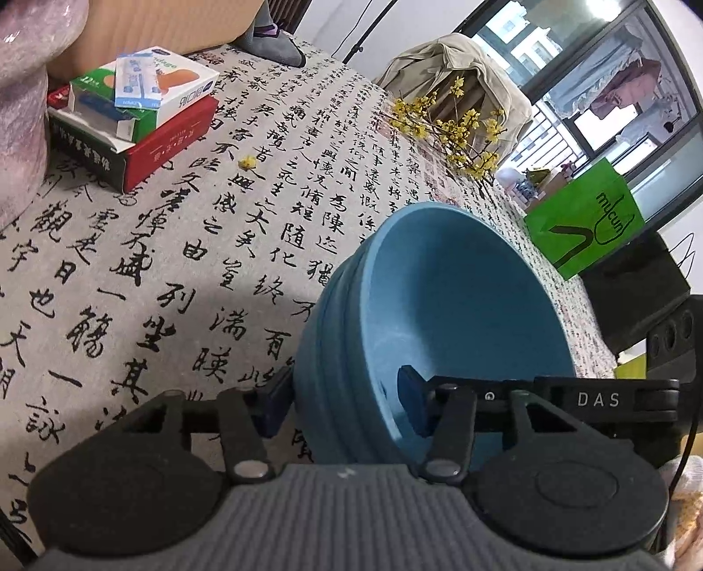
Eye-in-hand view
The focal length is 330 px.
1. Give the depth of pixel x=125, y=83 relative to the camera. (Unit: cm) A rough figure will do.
around 14 cm
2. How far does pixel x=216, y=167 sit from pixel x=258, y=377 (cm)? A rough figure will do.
around 17 cm
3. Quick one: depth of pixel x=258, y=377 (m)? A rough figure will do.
around 0.18 m
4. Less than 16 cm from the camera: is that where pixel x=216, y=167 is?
no
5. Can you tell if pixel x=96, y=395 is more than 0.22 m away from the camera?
no
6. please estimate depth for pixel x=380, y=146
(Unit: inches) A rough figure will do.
around 17 in
